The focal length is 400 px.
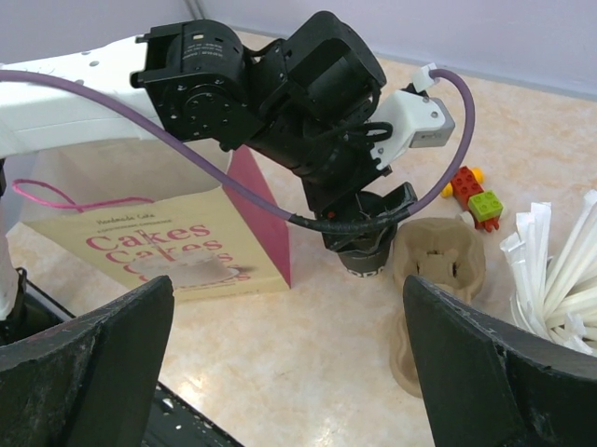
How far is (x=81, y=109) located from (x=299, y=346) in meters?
0.390

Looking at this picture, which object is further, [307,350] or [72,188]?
[307,350]

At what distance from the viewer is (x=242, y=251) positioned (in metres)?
0.466

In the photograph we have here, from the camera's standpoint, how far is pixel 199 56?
268mm

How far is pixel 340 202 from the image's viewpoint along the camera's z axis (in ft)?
1.286

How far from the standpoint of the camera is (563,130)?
630 mm

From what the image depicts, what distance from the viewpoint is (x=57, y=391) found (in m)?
0.074

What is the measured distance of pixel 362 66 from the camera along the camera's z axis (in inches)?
11.05

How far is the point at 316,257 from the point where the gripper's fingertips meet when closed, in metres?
0.459

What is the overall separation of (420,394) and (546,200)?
1.145 feet

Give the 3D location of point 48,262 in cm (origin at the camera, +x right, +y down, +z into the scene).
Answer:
(-44.6, 6.9, 71.3)

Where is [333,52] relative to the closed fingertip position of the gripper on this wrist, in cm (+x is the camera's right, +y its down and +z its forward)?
(2.8, -13.9, 12.8)

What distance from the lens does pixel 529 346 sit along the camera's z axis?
8.2cm

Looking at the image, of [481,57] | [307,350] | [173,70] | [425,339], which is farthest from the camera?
[481,57]

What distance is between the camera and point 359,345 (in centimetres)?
52.5

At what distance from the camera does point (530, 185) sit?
1.945ft

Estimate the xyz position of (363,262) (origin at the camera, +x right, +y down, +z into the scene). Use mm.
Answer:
(83, 50, 519)

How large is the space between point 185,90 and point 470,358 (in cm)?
23.9

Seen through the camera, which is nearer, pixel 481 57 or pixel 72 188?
pixel 72 188

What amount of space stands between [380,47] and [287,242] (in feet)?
1.568

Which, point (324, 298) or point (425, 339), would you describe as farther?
point (324, 298)

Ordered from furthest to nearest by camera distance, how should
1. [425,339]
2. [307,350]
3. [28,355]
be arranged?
[307,350] > [425,339] > [28,355]

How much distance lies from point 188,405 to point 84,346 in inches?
19.93

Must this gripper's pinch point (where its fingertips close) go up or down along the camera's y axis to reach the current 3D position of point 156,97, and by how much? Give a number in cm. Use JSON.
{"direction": "up", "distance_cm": 10.5}

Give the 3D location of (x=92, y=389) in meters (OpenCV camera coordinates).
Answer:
(-0.045, 0.036, 0.087)

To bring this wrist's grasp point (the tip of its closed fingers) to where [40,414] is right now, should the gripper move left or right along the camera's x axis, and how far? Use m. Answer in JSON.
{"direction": "left", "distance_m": 0.041}
